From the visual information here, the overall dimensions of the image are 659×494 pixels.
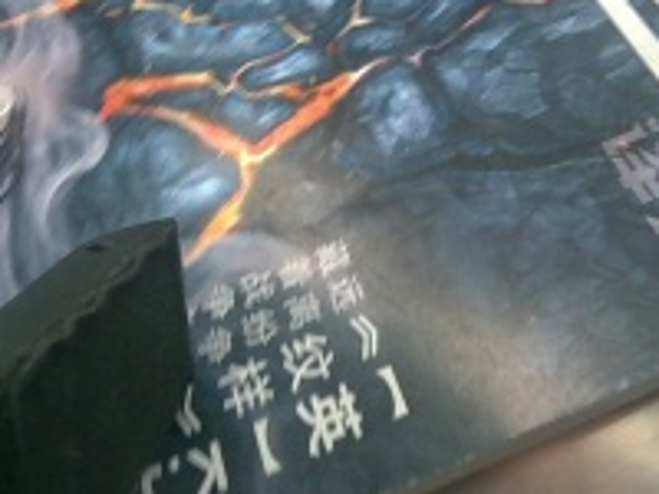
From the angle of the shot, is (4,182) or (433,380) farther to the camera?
(4,182)

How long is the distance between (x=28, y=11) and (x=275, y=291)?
0.093 metres

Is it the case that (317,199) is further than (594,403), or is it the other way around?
(317,199)

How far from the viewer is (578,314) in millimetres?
85

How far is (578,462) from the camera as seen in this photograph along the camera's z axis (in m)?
0.092

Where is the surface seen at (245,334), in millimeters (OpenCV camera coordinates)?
(-10, 11, 95)

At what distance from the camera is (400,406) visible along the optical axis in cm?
8.5

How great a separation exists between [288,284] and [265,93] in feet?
0.122

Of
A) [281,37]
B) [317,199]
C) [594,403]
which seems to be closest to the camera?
[594,403]

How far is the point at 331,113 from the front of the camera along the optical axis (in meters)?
0.111

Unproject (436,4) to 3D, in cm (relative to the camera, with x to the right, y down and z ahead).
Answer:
(1.9, -4.3, 12.3)

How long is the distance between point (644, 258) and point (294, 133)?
54 mm

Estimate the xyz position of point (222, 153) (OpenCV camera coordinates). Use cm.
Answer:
(-1.6, -1.4, 11.1)

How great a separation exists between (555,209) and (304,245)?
0.112 feet

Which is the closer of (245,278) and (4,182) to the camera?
(245,278)

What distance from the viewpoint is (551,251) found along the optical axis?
0.295 feet

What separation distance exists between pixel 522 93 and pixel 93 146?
0.068m

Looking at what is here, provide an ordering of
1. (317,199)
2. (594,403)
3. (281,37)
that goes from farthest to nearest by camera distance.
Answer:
1. (281,37)
2. (317,199)
3. (594,403)

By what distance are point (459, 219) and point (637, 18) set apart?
4.8 centimetres

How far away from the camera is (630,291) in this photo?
0.085 meters

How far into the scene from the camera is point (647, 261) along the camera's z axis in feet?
0.283

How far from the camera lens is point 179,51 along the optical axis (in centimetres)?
13.1

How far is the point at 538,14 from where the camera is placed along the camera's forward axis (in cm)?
11.5
